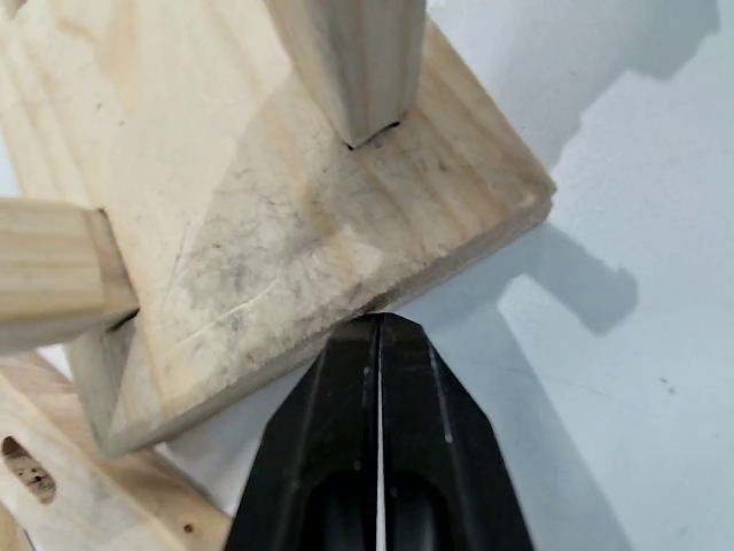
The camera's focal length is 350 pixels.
Check: pixel [580, 101] nearer than 8 in to camera?
A: No
B: Yes
-> B
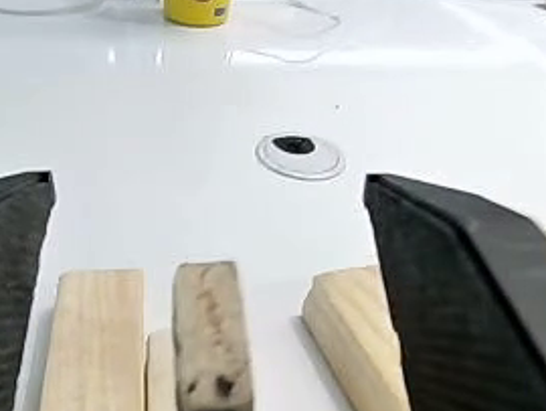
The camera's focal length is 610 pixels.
Check: the short crossbar near [213, 377] nearer than 2 in to camera?
A: Yes
B: No
-> B
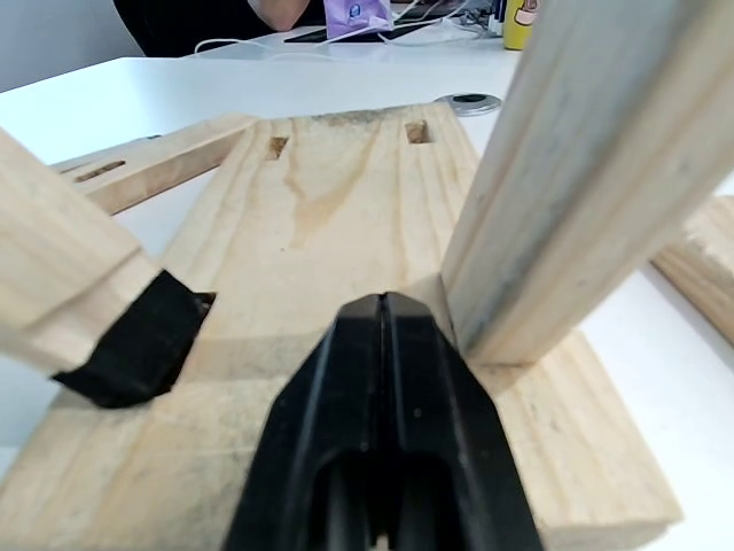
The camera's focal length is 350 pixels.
Check: pixel [521, 427] nearer than 1.7 in to camera?
A: No
B: Yes
-> A
